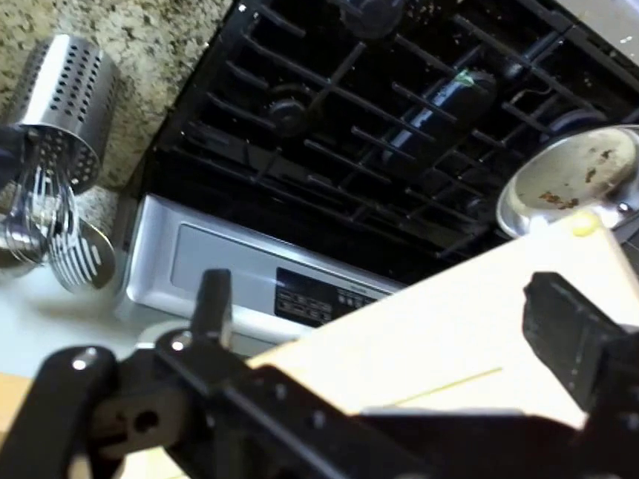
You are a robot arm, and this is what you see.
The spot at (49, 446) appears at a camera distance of 8.2 centimetres.
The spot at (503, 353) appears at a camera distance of 23.3 centimetres.
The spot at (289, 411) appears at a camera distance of 8.7 centimetres.
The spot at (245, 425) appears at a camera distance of 8.6 centimetres.
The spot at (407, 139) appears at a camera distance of 86.4 centimetres.
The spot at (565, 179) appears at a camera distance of 95.4 centimetres.
